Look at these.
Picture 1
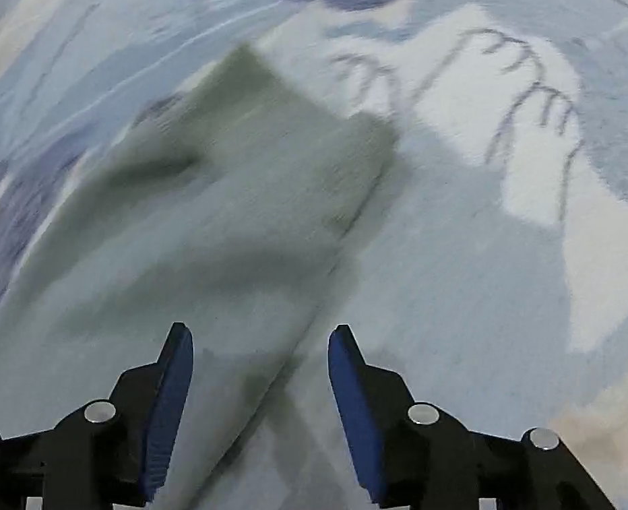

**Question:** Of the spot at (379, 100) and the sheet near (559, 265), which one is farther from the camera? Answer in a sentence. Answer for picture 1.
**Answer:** Comparing the spot at (379, 100) and the sheet near (559, 265), the more distant object is the spot at (379, 100).

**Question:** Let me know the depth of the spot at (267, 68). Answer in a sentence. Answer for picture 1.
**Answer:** From the lens, the spot at (267, 68) is about 141 mm away.

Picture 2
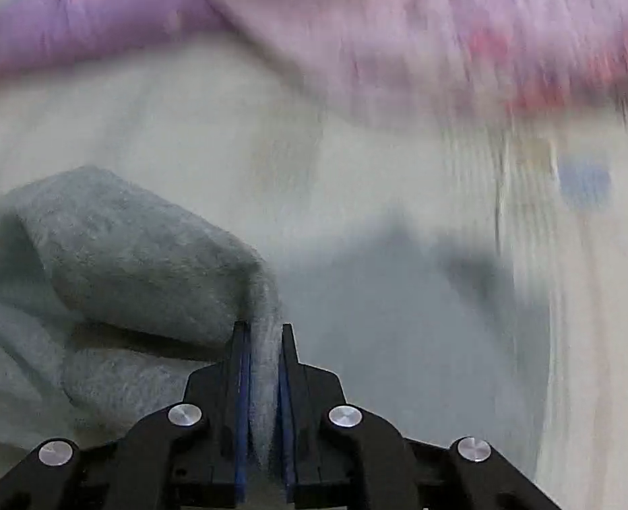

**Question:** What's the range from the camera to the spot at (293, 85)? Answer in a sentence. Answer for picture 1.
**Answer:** The camera sees the spot at (293, 85) at a depth of 138 mm.

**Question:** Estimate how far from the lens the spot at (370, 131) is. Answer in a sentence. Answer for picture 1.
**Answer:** The spot at (370, 131) appears at a camera distance of 128 mm.

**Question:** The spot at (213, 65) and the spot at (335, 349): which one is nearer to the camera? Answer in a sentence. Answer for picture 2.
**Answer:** Of the spot at (335, 349) and the spot at (213, 65), the one nearer the lens is the spot at (335, 349).

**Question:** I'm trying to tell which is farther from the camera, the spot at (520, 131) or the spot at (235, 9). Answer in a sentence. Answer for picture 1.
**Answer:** For the spot at (520, 131) versus the spot at (235, 9), the deeper object is the spot at (235, 9).

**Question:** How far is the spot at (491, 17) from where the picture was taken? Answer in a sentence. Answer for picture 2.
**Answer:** Relative to the camera, the spot at (491, 17) sits at a depth of 286 mm.

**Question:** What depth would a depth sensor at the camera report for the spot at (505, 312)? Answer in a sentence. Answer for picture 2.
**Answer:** The image puts the spot at (505, 312) at a depth of 242 mm.

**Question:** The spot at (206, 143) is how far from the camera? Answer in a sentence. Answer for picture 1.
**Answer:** Measured from the camera, the spot at (206, 143) is 140 mm away.

